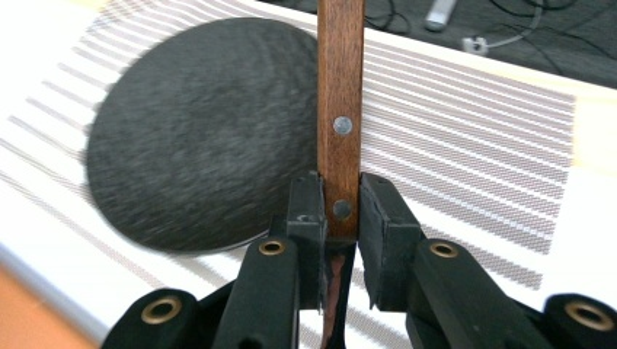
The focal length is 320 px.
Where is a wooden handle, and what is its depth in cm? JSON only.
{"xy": [331, 99], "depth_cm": 8.8}
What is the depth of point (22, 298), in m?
0.22
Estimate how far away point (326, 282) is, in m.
0.09
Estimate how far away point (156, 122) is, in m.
0.27
